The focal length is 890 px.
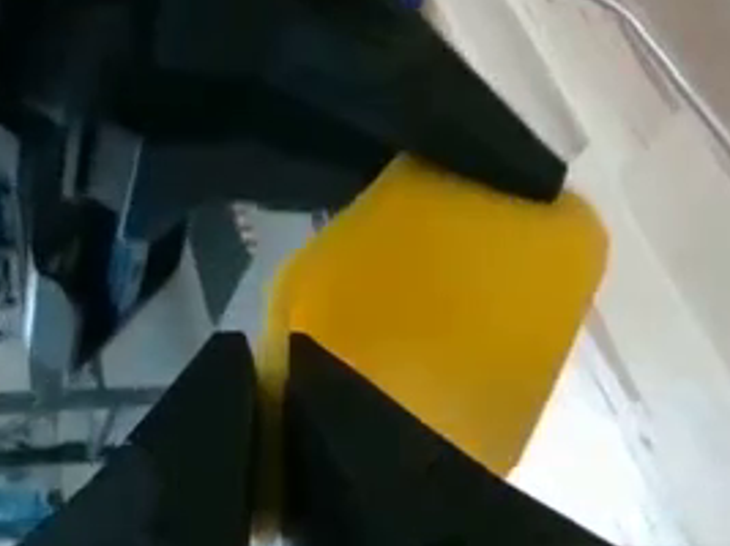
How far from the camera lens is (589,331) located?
1.499 feet

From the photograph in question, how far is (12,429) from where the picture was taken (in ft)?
12.008

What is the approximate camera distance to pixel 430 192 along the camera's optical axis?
6.68 inches

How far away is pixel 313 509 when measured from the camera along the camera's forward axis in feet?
0.275

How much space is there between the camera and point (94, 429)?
390.9 cm

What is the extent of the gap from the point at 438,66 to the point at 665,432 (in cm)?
29.2

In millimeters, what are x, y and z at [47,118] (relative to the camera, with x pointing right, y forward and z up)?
(-69, 183, 34)

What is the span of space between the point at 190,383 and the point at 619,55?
39.3cm

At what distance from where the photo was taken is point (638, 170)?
0.432 meters

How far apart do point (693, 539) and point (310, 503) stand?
0.365 m

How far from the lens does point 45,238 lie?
0.205 m

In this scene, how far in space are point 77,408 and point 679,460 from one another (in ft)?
11.043

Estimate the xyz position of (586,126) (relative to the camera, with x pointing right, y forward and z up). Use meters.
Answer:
(0.104, 0.457, 0.072)

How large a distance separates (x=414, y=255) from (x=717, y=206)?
26.9cm

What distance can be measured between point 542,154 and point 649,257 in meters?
0.265

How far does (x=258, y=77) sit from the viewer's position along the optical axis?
0.168 m

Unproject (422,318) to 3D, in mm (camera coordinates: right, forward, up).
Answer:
(9, 164, -8)

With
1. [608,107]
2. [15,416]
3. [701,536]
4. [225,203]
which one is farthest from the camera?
[15,416]

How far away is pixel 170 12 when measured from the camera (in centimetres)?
15.6

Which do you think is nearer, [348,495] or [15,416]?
[348,495]

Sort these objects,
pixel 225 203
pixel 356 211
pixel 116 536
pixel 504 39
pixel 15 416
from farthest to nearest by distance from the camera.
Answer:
1. pixel 15 416
2. pixel 504 39
3. pixel 225 203
4. pixel 356 211
5. pixel 116 536

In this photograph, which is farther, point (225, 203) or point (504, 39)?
point (504, 39)

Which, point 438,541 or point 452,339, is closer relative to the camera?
point 438,541
